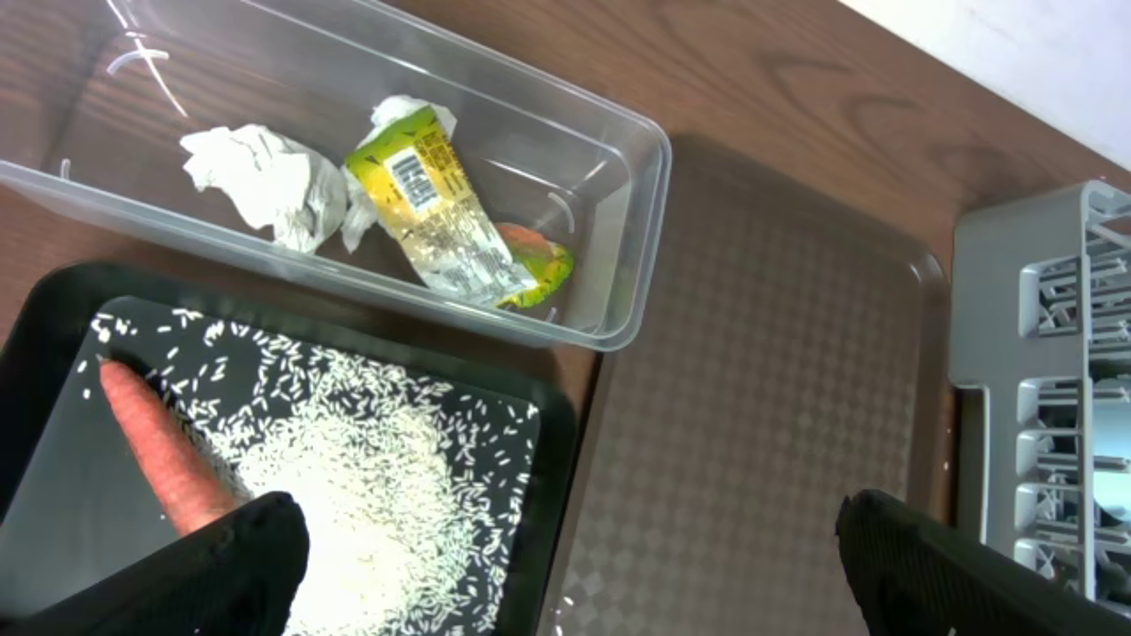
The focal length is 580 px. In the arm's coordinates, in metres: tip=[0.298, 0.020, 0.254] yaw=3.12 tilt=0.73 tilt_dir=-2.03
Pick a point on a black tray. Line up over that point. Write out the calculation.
Black tray: pixel (76, 290)
Spot straight below the gripper: (408, 454)
Gap right in the picture: about -0.171 m
Gap up in the picture: about 0.082 m
Picture right, in the arm's axes = (cos(yaw), sin(yaw)) = (cos(3.12), sin(3.12)) = (-1.000, 0.022)
Picture up, in the arm's axes = (-sin(yaw), cos(yaw)) = (-0.022, -1.000)
Move = gap right * picture right + gap up * picture up = -0.171 * (-1.000, 0.022) + 0.082 * (-0.022, -1.000) = (0.169, -0.086) m
Goal = tip + move = (0.298, 0.020) + (0.169, -0.086) = (0.467, -0.066) m
Length of the move = sqrt(0.169^2 + (-0.086)^2) = 0.190 m
Already lined up (within 0.02 m)? 0.190 >= 0.02, so no
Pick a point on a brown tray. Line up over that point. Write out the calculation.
Brown tray: pixel (767, 407)
Spot straight below the gripper: (408, 454)
Gap right in the picture: about 0.259 m
Gap up in the picture: about 0.034 m
Picture right, in the arm's axes = (cos(yaw), sin(yaw)) = (cos(3.12), sin(3.12)) = (-1.000, 0.022)
Picture up, in the arm's axes = (-sin(yaw), cos(yaw)) = (-0.022, -1.000)
Move = gap right * picture right + gap up * picture up = 0.259 * (-1.000, 0.022) + 0.034 * (-0.022, -1.000) = (-0.260, -0.028) m
Goal = tip + move = (0.298, 0.020) + (-0.260, -0.028) = (0.038, -0.008) m
Length of the move = sqrt((-0.260)^2 + (-0.028)^2) = 0.262 m
Already lined up (within 0.02 m)? 0.262 >= 0.02, so no
